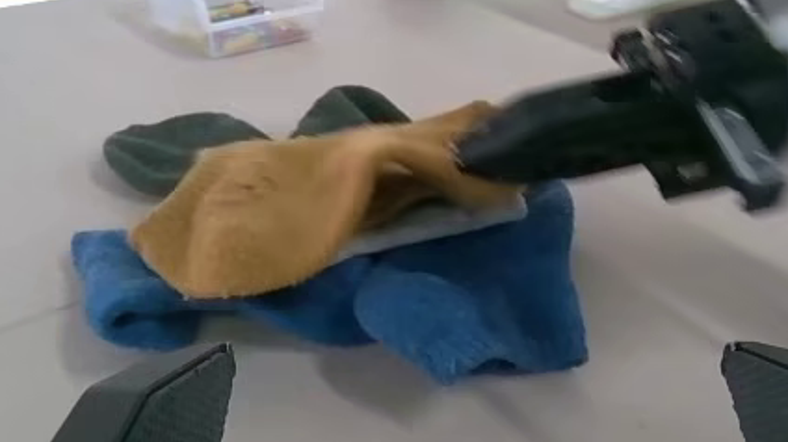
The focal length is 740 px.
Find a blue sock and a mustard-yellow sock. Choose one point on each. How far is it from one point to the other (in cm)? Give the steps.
Blue sock: at (459, 305), depth ≈ 26.7 cm
Mustard-yellow sock: at (307, 201), depth ≈ 27.7 cm
Gap in the image plane ≈ 6.9 cm
Depth gap = 27.7 - 26.7 = 1.0 cm
Total distance = √(gap in the image plane² + depth gap²) = √(6.9² + 1.0²) = 7.0 cm
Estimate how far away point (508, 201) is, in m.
0.302
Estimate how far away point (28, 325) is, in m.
0.283
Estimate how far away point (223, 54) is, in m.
0.513
